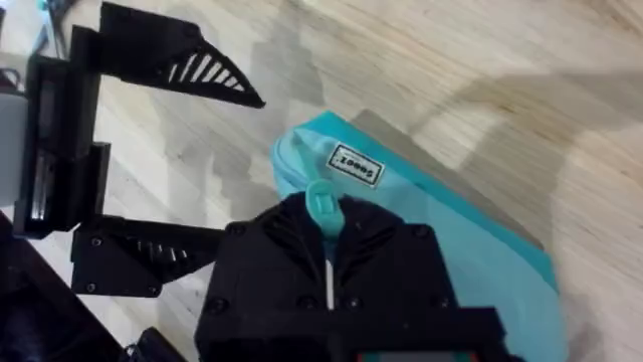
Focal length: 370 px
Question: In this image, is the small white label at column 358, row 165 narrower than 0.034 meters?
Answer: yep

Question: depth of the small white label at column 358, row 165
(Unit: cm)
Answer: 22.6 centimeters

